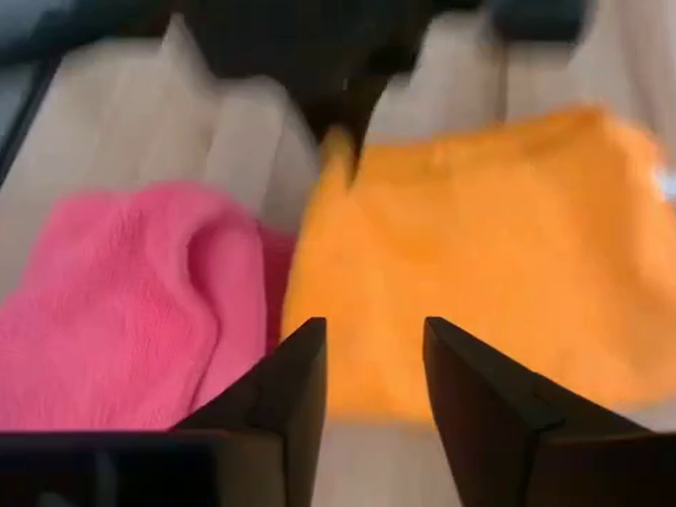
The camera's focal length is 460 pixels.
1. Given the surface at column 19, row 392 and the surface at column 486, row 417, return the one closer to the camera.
The surface at column 486, row 417, by the look of it.
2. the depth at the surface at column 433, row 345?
About 0.100 m from the camera.
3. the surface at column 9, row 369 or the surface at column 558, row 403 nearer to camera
Looks like the surface at column 558, row 403.
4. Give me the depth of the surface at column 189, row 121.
It's roughly 0.317 m from the lens.
